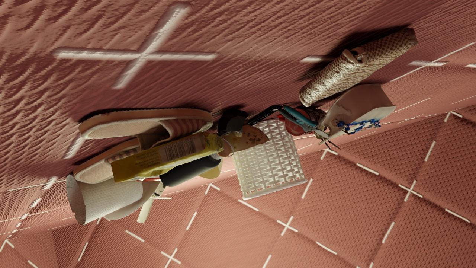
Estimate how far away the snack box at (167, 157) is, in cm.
62.6
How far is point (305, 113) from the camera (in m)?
0.814
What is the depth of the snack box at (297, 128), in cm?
91.1
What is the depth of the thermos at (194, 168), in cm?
74.9
